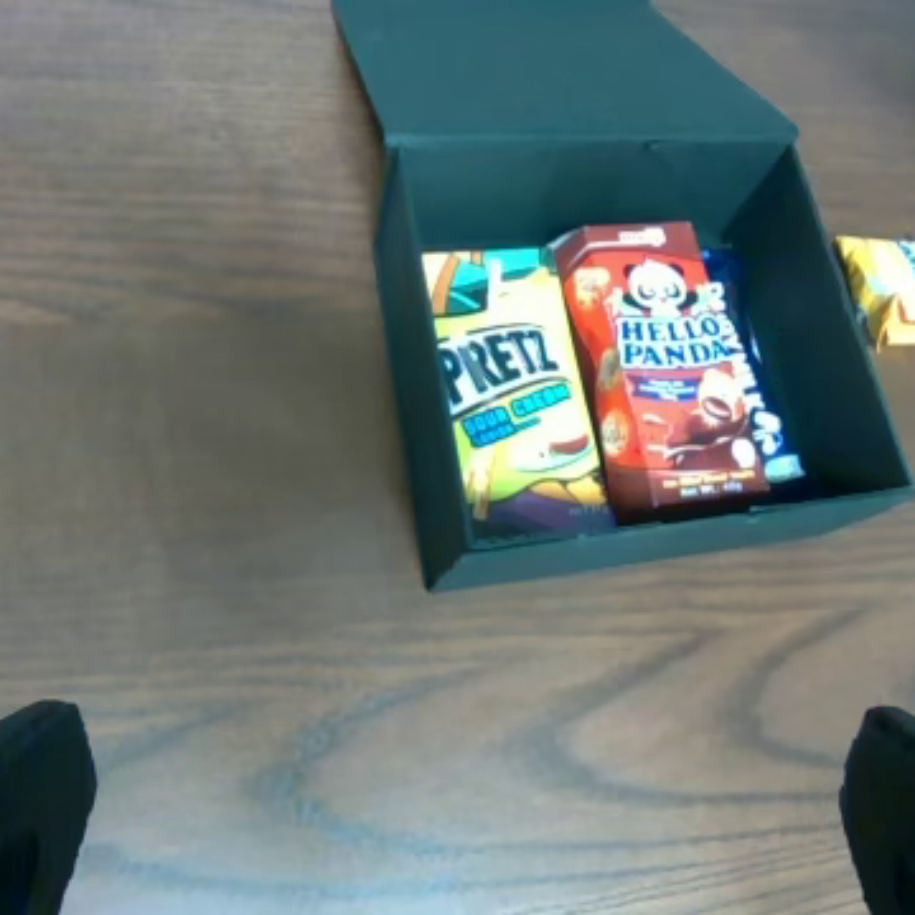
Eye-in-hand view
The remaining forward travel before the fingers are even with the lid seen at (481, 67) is 15.2 in.
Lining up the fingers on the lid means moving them 0.4 in to the right and 2.6 in up.
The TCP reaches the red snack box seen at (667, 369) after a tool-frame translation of 3.6 in to the right, 2.2 in down and 11.1 in forward.
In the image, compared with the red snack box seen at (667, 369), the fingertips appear lower.
